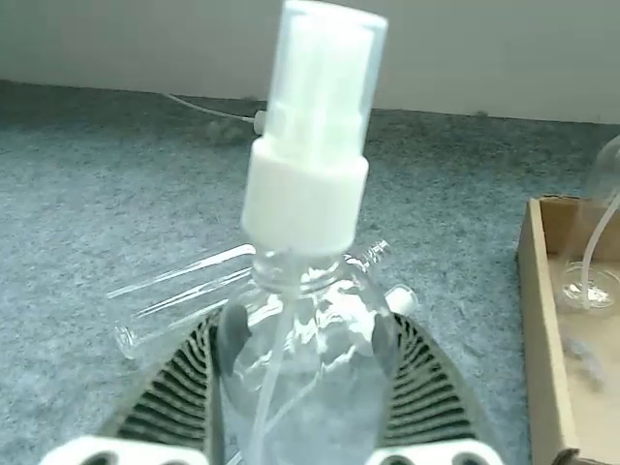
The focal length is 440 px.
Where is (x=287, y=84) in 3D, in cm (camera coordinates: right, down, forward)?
(-0.6, -2.6, 7.7)

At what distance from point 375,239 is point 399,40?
214mm

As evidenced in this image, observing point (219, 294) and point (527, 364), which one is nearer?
point (527, 364)

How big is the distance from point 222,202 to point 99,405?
0.17m

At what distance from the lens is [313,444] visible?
10.4cm

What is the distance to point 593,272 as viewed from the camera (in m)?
0.25

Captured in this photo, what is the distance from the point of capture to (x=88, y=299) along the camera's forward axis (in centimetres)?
27.7

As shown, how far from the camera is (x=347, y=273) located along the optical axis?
10.3cm

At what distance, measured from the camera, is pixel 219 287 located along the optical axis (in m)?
0.28

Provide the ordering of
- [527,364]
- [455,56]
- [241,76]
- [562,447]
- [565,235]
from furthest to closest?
[241,76]
[455,56]
[565,235]
[527,364]
[562,447]

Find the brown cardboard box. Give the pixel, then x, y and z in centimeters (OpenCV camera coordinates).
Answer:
[540, 320], at (10.1, 4.0, 20.2)

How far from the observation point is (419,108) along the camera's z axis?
43.9cm

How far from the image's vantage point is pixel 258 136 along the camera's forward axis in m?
0.43

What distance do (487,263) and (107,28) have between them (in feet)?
1.57

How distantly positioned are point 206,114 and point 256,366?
415 mm

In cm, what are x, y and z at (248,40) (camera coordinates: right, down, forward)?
(-7.5, -19.8, 45.0)

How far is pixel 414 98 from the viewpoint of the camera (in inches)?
17.10

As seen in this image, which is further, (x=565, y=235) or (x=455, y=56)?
(x=455, y=56)
